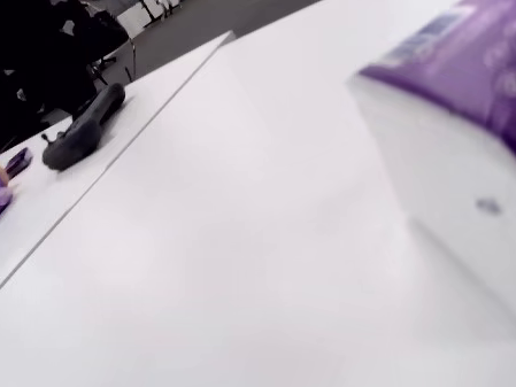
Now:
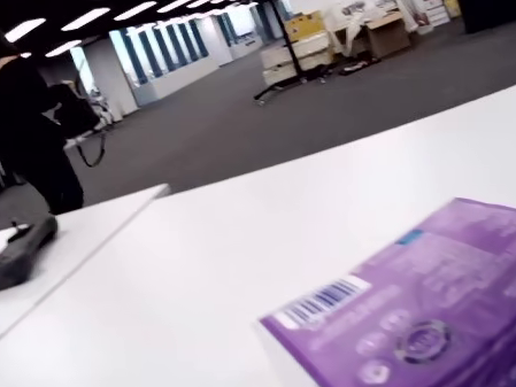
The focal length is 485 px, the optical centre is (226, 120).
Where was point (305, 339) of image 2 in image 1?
[416, 69]
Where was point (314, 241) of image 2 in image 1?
[394, 44]
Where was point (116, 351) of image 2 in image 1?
[194, 187]
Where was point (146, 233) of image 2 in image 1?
[216, 76]
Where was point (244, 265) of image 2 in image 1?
[323, 78]
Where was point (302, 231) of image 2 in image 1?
[380, 37]
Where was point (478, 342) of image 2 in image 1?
out of view
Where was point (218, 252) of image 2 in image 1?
[294, 72]
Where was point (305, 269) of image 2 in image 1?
hidden
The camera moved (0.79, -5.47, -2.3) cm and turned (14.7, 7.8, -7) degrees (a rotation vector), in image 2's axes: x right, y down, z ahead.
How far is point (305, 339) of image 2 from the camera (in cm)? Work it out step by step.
Same point in image 1: (416, 69)
Lens distortion: too large to triangulate
Estimated depth ≈ 16.0 cm
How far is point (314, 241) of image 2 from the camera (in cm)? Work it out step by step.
Same point in image 1: (394, 44)
Lens distortion: too large to triangulate
Estimated depth ≈ 39.2 cm
